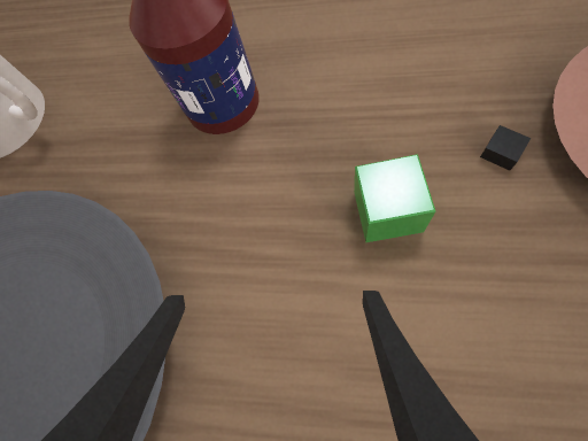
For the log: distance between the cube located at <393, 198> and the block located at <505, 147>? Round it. 10 cm
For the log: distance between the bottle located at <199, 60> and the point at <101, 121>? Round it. 15 cm
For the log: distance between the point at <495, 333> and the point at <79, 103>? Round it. 39 cm
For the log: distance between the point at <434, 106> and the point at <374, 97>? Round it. 5 cm
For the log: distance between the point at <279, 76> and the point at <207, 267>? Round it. 18 cm
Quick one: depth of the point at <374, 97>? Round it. 31 cm
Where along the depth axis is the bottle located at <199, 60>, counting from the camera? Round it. 24 cm
